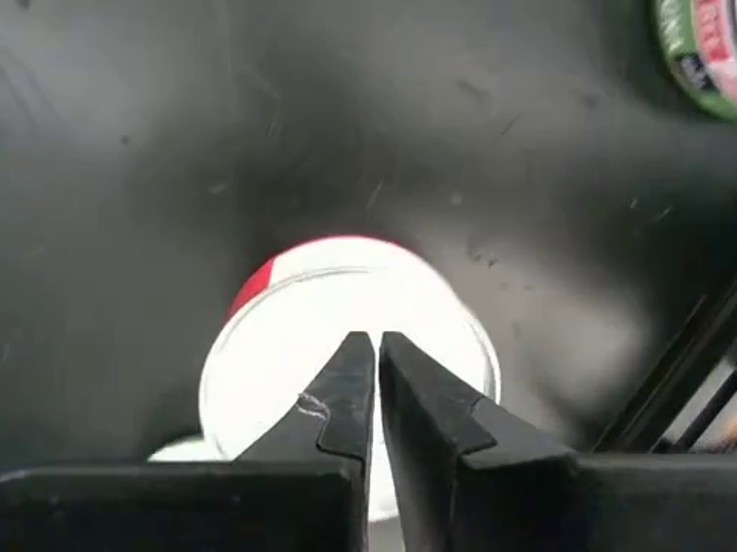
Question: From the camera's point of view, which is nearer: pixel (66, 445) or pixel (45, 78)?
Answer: Pixel (45, 78), I think.

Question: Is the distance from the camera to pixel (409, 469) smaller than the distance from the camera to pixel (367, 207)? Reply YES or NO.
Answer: YES

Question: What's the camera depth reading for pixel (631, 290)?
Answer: Approximately 174 millimetres.

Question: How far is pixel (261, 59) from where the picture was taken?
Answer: I'd estimate 139 millimetres.

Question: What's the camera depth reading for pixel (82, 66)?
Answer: The camera is 135 millimetres from pixel (82, 66).

